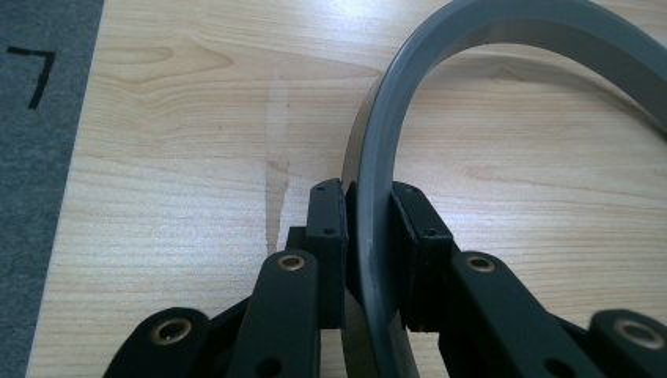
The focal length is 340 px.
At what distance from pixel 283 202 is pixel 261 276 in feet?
0.232

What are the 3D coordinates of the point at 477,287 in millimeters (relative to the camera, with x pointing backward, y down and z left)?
(-64, 18, -27)

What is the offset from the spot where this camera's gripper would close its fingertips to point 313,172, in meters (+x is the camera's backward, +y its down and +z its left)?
(-0.030, -0.014, 0.018)

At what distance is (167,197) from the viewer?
0.417 ft

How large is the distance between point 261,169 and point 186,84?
5.0cm

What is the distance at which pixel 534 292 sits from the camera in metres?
0.146

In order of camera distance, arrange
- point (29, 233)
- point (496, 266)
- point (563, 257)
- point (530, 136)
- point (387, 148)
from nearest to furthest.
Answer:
point (496, 266) < point (387, 148) < point (563, 257) < point (530, 136) < point (29, 233)

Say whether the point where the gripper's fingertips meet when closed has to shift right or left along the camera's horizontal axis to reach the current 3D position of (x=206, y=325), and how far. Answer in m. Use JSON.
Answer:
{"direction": "left", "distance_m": 0.031}

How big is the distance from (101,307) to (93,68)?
0.095 metres

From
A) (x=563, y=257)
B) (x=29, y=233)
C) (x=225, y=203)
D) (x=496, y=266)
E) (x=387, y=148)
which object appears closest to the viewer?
(x=496, y=266)

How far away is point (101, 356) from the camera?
0.106 metres

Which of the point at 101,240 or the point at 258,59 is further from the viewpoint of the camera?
the point at 258,59

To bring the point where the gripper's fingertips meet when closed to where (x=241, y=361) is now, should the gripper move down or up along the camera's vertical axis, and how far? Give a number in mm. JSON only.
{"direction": "down", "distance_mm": 17}

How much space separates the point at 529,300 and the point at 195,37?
162 millimetres

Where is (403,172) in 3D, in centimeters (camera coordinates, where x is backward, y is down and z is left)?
(-15.3, -0.7, -3.1)

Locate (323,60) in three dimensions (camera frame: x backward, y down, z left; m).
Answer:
(-0.165, -0.062, 0.005)

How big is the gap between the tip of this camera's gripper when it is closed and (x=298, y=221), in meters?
0.032

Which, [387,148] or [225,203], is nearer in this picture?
[387,148]

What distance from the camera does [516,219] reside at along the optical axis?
157 mm

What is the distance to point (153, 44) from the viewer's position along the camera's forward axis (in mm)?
149

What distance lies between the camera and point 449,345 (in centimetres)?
7.2

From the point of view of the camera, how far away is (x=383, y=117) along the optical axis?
0.330ft

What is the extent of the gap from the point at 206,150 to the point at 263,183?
0.087 feet

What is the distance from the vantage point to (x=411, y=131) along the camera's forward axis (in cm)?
16.1

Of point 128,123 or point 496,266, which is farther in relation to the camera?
point 128,123

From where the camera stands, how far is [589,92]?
0.198 metres
